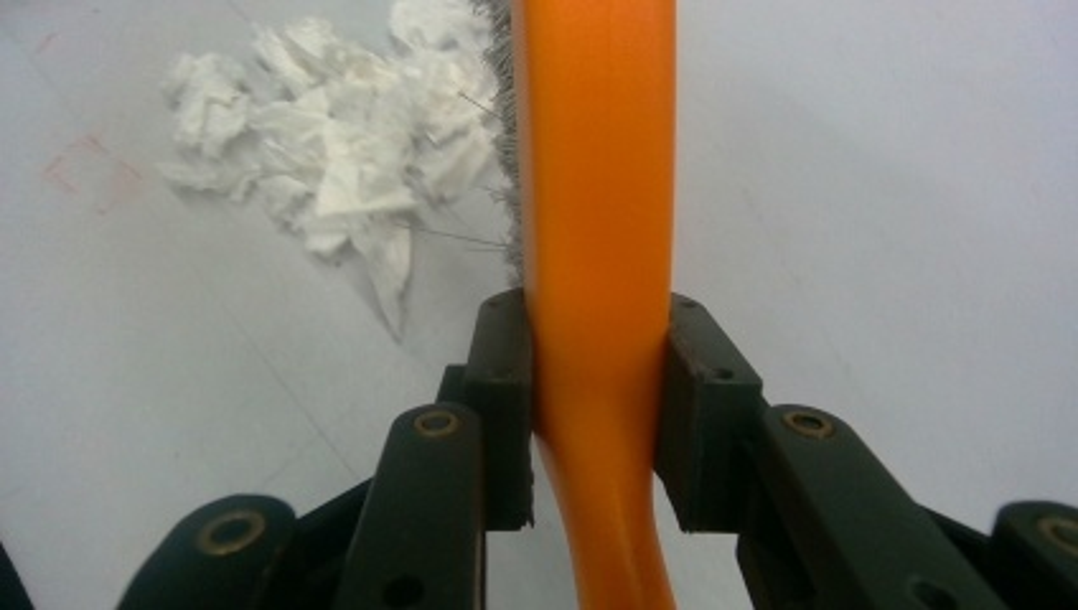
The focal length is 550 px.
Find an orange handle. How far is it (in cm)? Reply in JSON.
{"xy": [593, 47], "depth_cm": 7.7}
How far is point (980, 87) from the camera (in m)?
0.220
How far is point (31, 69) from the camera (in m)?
0.274
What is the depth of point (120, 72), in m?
0.268
